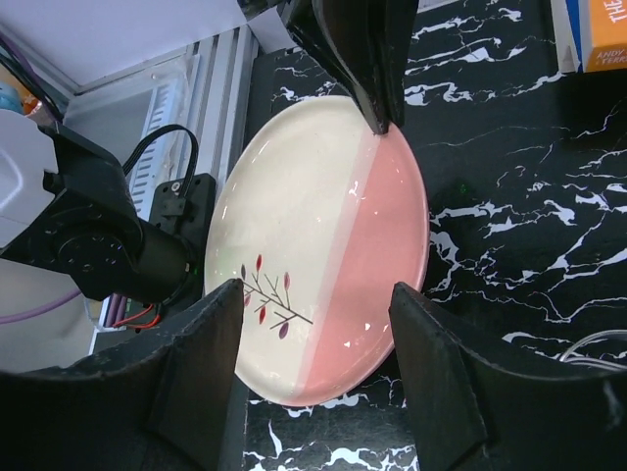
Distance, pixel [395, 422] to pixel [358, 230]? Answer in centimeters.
12.3

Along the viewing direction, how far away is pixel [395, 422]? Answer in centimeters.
24.0

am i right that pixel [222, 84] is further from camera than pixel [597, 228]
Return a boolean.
True

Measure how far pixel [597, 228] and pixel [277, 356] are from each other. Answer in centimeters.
22.3

